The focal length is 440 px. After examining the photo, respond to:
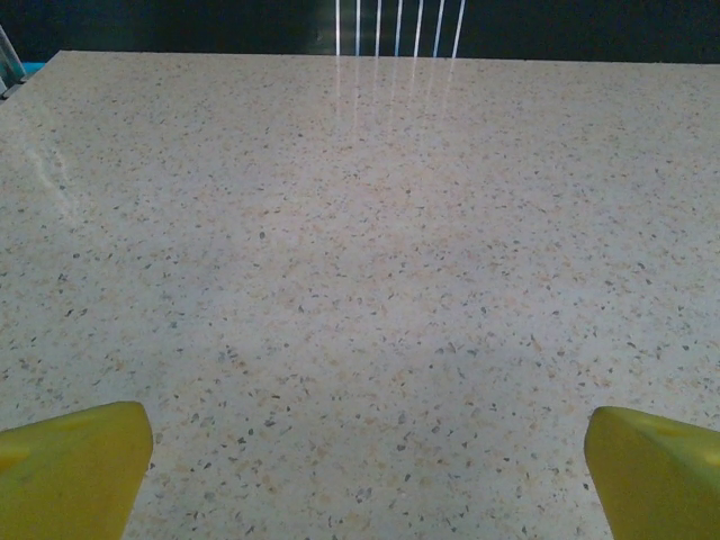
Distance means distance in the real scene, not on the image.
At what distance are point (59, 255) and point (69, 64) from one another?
0.255 metres

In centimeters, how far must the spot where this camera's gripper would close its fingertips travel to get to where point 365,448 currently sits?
8.5

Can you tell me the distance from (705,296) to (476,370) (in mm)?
137

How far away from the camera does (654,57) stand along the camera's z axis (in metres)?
0.422

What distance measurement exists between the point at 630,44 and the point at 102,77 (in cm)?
48.3

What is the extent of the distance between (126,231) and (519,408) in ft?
0.739

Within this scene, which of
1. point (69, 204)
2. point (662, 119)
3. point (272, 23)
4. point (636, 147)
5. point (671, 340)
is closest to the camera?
point (671, 340)

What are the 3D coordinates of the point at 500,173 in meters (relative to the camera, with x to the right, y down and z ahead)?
(0.094, -0.064, 0.294)

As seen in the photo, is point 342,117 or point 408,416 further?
point 342,117

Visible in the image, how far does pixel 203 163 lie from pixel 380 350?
18.3 cm

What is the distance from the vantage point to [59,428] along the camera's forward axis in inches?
3.06

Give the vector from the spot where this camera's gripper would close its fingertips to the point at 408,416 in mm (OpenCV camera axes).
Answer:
(19, 26, 87)

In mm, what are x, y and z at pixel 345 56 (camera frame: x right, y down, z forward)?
(-13, -201, 413)

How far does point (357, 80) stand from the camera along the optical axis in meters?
0.380

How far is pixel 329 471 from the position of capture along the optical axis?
165 mm

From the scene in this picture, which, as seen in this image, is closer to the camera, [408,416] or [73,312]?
[408,416]

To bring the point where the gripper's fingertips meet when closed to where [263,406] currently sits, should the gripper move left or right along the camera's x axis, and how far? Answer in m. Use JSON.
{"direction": "left", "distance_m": 0.041}

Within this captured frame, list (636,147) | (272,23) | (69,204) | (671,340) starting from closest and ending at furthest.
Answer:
1. (671,340)
2. (69,204)
3. (636,147)
4. (272,23)

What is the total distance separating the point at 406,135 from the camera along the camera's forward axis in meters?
0.323

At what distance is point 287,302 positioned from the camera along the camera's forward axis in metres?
0.217

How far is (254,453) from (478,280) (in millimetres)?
137

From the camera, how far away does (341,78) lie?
38.2 centimetres

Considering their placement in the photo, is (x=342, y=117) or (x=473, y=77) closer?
(x=342, y=117)

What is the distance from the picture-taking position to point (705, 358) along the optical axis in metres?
0.202

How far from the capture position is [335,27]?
15.67 inches

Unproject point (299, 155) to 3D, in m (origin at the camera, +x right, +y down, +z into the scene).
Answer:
(-0.041, -0.078, 0.302)

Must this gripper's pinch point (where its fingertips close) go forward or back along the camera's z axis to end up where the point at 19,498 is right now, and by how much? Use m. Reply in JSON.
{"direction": "back", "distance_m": 0.032}
